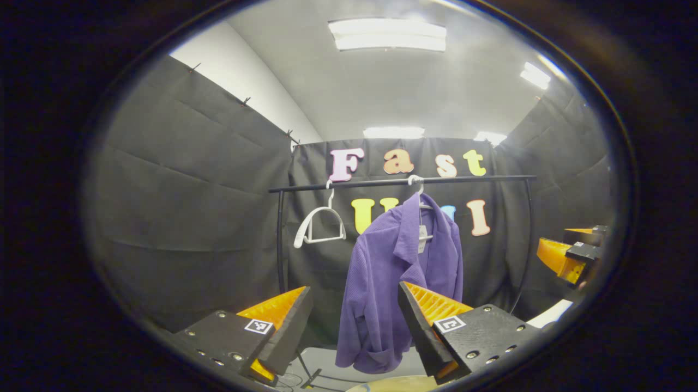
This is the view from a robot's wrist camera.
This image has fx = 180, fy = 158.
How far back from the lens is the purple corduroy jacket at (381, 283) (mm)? 352 mm
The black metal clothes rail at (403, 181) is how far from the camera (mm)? 486 mm
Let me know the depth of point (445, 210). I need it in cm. 110.4 cm
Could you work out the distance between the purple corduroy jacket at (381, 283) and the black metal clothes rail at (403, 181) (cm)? 31.9 cm
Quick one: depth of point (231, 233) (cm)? 80.2 cm
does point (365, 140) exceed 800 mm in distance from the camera Yes
